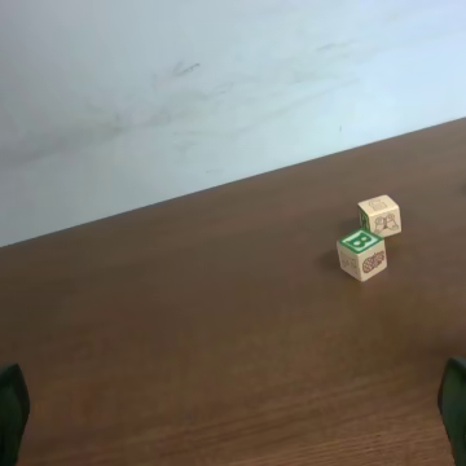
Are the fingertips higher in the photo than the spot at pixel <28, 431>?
Yep.
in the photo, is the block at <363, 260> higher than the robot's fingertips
Yep.
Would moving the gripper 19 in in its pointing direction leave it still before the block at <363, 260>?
Nope.
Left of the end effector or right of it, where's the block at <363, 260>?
right
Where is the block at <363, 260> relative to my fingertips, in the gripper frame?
Right 4.2 in, down 4.1 in and forward 9.4 in.
